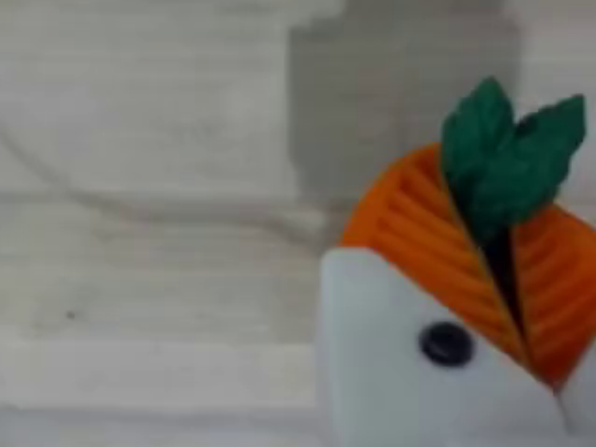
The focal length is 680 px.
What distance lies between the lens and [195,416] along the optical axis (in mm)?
397

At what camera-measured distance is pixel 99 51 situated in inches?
12.93

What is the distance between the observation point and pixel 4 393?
39.1 cm

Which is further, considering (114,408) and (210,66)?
(114,408)

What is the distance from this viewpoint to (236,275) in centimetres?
36.7

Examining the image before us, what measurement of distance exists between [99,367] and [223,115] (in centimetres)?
16.2

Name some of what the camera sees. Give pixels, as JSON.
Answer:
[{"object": "dark-green vegetable", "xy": [509, 159]}]

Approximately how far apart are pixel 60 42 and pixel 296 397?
22.9 cm

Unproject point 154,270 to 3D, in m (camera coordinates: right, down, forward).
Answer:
(-0.077, 0.025, 0.365)

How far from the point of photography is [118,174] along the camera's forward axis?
34.7 centimetres

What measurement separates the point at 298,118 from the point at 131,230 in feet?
0.35

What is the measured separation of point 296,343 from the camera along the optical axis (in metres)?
0.38

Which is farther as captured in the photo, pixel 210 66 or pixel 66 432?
pixel 66 432

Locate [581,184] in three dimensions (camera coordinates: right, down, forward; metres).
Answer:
(0.146, -0.020, 0.350)

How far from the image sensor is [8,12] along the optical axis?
32.4 centimetres

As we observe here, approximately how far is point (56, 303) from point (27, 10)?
0.505 ft

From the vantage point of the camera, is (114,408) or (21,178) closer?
(21,178)

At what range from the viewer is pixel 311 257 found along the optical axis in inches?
14.33
